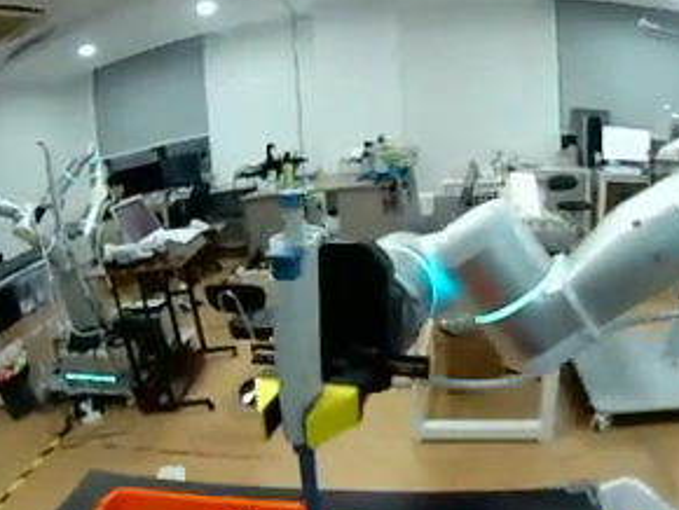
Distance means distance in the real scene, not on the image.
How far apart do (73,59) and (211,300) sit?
4.34m

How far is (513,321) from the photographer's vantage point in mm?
453

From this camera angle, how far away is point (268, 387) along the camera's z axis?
0.29 metres

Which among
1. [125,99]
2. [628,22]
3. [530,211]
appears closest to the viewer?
[530,211]

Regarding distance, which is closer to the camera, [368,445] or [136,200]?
[368,445]

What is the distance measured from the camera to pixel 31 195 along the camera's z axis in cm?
477.6

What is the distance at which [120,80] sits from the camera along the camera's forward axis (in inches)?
218.94

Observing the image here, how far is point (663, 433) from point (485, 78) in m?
3.94

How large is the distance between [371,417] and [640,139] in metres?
4.09

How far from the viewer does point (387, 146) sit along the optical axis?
12.675 feet

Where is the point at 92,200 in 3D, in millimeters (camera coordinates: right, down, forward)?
(-1596, -406, 2920)

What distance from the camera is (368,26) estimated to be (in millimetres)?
4591

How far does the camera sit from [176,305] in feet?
11.38

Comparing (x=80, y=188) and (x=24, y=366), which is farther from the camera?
(x=80, y=188)

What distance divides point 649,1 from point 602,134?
5.120 ft

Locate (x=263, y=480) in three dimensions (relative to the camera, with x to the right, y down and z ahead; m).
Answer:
(-0.305, 0.811, 1.684)

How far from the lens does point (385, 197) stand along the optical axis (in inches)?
140.72

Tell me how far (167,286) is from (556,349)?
2644mm

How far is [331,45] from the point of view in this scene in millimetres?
4712

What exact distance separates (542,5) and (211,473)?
4909 millimetres

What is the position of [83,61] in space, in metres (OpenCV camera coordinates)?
(-3.029, -2.320, 4.926)

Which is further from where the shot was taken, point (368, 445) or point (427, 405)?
point (427, 405)

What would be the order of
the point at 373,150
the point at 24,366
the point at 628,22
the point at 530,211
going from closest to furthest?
the point at 530,211, the point at 24,366, the point at 373,150, the point at 628,22
